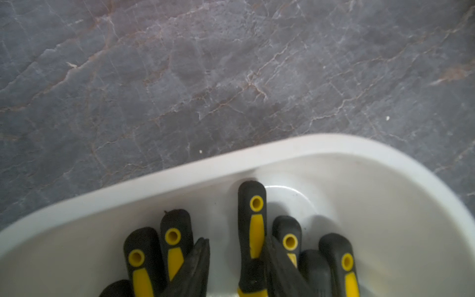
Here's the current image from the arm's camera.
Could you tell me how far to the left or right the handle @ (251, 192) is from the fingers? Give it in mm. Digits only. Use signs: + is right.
+9
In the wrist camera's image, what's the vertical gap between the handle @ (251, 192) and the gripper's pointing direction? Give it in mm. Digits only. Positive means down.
-26
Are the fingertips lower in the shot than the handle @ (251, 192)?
yes
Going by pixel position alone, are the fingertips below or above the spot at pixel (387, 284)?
above
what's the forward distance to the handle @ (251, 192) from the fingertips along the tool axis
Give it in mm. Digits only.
12
